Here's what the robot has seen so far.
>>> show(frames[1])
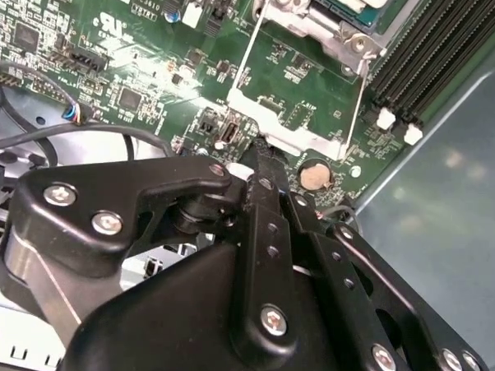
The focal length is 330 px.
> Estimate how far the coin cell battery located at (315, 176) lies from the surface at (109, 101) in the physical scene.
My estimate is 0.133 m.
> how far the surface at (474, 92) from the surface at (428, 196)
Around 0.063 m, point to point.
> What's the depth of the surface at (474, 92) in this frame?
The surface at (474, 92) sits about 0.178 m away.
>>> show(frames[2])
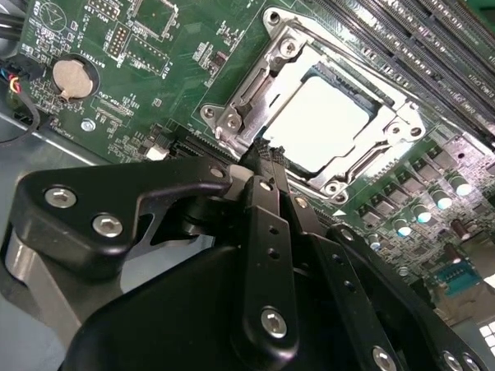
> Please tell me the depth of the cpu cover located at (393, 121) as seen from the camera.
I'd estimate 0.164 m.
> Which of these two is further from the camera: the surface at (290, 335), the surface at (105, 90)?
Farther: the surface at (105, 90)
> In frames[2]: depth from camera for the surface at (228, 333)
About 0.064 m.
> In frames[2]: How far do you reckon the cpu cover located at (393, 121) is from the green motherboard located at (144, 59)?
Close to 0.128 m.
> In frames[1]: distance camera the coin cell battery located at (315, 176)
Roughly 0.211 m from the viewpoint.
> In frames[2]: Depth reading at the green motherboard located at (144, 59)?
Around 0.158 m.
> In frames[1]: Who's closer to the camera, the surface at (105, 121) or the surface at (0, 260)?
The surface at (0, 260), by the look of it.
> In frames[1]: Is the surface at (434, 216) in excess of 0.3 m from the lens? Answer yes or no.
No
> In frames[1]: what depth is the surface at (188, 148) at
0.200 m.
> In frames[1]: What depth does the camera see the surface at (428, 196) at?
Close to 0.201 m.
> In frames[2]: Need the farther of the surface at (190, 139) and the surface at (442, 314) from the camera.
That would be the surface at (442, 314).
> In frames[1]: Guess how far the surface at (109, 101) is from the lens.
0.185 m, roughly.
